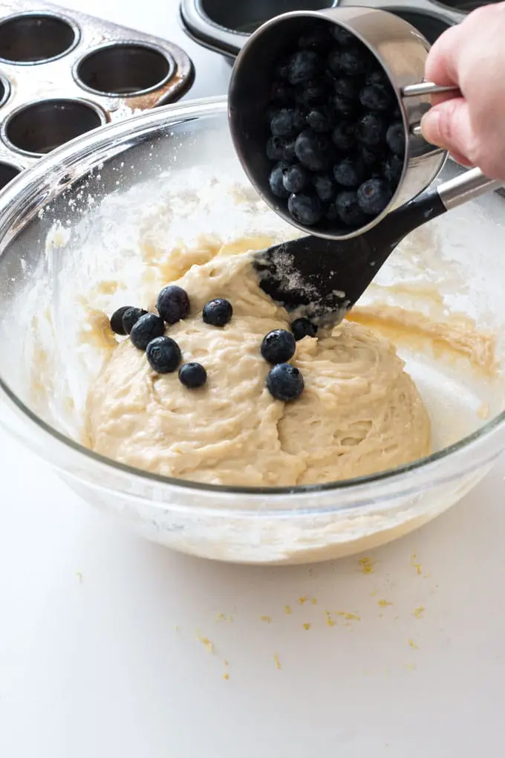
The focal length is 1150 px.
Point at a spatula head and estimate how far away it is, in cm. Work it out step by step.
Pixel: (338, 263)
Edge pixels: (272, 298), (445, 206)
Span in pixels = √((445 - 272)² + (298 - 206)²) = 196 px
Physical span ≈ 8.2 cm
Distance = focal length × physical span / span in pixels = 1150 × 8.2 / 196 = 48.1 cm
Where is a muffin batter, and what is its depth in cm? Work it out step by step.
Pixel: (240, 402)
Edge pixels: (91, 386), (425, 411)
Span in pixels = √((425 - 91)² + (411 - 386)²) = 335 px
Physical span ≈ 13.3 cm
Distance = focal length × physical span / span in pixels = 1150 × 13.3 / 335 = 45.7 cm
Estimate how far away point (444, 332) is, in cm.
53.3
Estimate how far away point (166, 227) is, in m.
0.538
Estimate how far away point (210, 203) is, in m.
0.541
